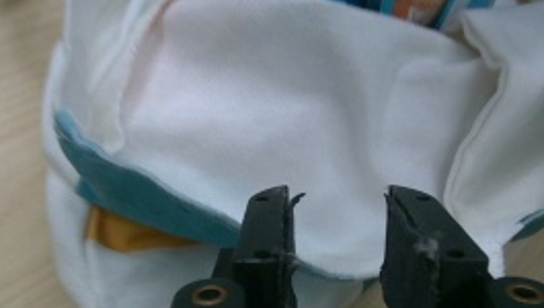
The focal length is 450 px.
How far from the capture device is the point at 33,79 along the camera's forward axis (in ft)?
0.777

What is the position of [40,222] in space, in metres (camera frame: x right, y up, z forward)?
(-0.091, -0.028, 0.181)

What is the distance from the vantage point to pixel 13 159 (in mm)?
202

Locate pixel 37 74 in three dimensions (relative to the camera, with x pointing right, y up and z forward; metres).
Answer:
(-0.119, 0.040, 0.239)

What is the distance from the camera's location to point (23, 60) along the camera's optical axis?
9.67 inches

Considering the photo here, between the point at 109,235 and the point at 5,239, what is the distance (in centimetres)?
4.5

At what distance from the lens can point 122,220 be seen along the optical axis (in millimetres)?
165

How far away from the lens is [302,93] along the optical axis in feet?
0.672

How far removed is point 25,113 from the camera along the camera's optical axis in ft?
0.722

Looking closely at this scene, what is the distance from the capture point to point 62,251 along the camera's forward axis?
160 millimetres

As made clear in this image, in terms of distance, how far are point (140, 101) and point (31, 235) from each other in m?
0.070

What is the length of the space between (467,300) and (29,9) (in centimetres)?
28.9

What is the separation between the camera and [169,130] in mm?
196

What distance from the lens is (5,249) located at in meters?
0.172

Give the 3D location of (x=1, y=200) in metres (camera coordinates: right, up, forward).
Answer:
(-0.110, -0.019, 0.187)
